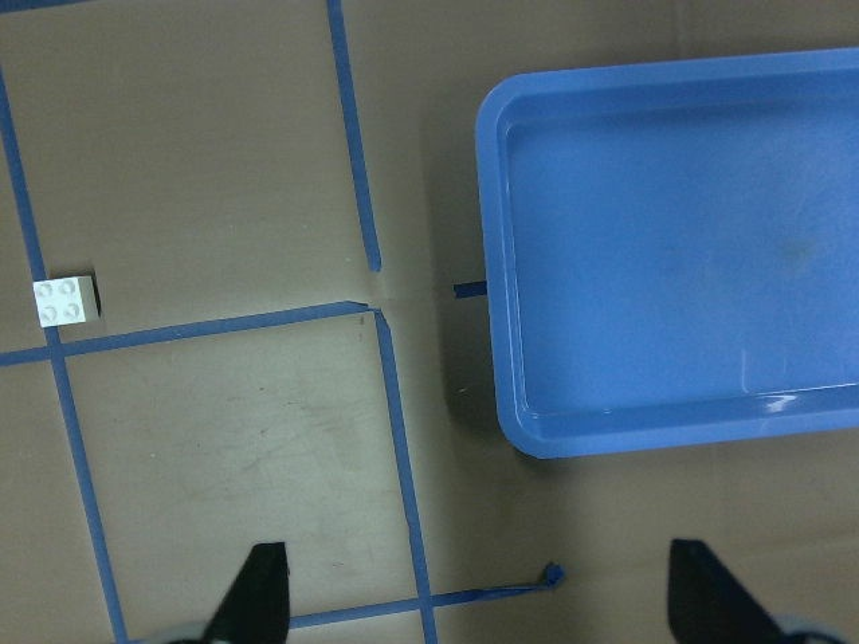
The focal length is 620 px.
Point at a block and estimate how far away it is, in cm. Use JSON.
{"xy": [63, 301], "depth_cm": 45.2}
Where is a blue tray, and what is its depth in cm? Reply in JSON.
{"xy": [669, 204], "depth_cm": 45.8}
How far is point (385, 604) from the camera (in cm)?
49.3
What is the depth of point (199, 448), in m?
0.473
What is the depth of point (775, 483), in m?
0.489
